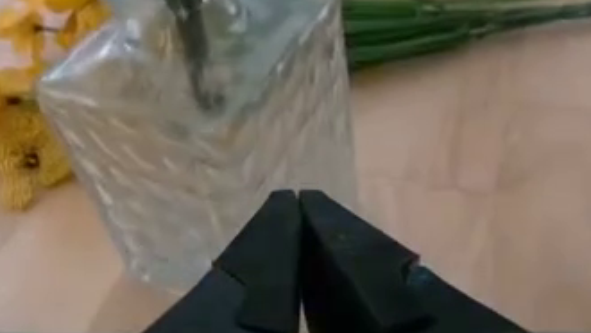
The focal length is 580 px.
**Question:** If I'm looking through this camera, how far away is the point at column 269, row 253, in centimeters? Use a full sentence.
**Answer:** Along the camera's viewing axis, the point at column 269, row 253 is 8.0 centimeters out.

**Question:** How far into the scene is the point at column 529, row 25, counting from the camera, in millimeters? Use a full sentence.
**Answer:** The camera sees the point at column 529, row 25 at a depth of 231 millimeters.

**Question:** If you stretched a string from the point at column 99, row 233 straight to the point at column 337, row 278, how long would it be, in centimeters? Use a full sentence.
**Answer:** The point at column 99, row 233 and the point at column 337, row 278 are 12.3 centimeters apart.

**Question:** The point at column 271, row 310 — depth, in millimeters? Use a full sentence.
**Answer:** Relative to the camera, the point at column 271, row 310 sits at a depth of 65 millimeters.

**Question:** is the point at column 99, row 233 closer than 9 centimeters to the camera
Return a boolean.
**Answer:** False

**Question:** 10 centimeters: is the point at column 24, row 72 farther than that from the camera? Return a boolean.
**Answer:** True

